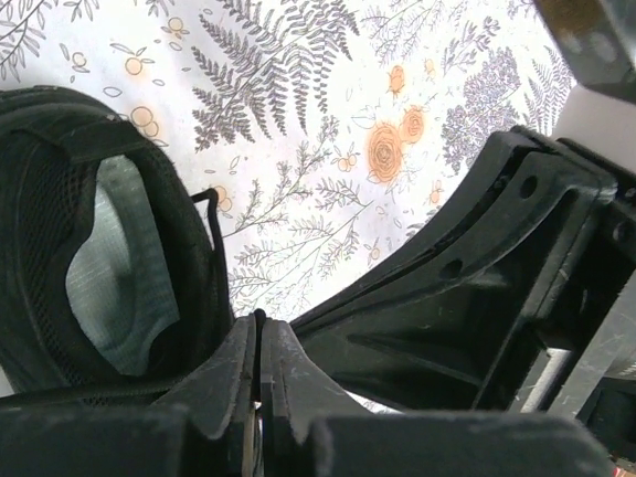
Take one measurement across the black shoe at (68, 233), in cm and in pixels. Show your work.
True size ~ 10.7 cm
Opposite edges: (50, 88), (88, 386)
Apparent size = sqrt((88 - 50)**2 + (386 - 88)**2) = 300 px
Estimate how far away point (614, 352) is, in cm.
14.1
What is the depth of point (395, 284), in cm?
16.7
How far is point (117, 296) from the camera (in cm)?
19.8
